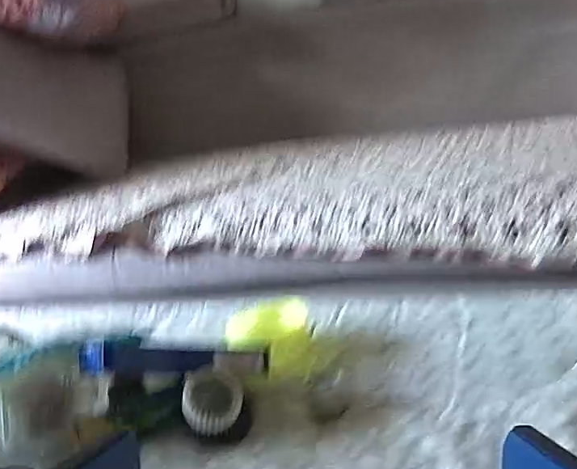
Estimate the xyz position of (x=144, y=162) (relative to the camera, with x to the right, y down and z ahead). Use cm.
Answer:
(-33.1, -16.9, 135.8)

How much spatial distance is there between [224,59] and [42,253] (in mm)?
654

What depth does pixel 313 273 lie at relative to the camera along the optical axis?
2.338ft

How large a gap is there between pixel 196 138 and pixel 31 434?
1106mm

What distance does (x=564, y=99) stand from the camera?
3.653 ft

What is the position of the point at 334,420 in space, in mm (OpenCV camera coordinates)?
(21, 86, 272)

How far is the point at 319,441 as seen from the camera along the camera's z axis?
0.853ft

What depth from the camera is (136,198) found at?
965 mm

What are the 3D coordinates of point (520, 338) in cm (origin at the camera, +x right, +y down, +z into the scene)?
(12.6, 5.5, 30.7)

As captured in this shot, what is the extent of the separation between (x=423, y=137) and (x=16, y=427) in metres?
0.944

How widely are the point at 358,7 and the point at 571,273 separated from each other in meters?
0.794

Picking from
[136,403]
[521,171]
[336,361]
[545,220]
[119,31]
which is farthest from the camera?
[119,31]

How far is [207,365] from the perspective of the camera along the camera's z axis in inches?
10.98

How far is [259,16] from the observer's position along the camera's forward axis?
1.266m

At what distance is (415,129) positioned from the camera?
3.971 feet

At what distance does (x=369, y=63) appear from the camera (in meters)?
1.216

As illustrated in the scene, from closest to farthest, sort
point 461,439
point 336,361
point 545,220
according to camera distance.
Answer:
point 461,439 → point 336,361 → point 545,220

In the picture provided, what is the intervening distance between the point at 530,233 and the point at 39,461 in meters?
0.548

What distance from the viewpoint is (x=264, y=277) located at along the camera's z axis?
73.0cm

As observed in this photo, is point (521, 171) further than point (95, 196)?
No

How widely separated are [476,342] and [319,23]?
1051 millimetres

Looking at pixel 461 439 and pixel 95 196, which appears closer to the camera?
pixel 461 439

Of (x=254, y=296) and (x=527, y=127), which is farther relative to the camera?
(x=527, y=127)
